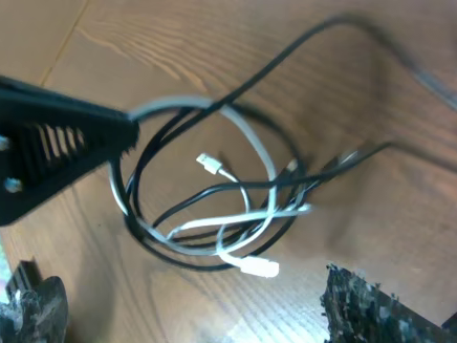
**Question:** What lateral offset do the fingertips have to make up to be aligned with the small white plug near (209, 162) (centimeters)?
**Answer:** 2.4 centimeters to the right

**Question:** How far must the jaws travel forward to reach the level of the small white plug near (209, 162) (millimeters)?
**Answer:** 294 millimeters

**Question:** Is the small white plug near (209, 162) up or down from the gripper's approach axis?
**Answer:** down

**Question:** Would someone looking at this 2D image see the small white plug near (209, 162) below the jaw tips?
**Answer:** no

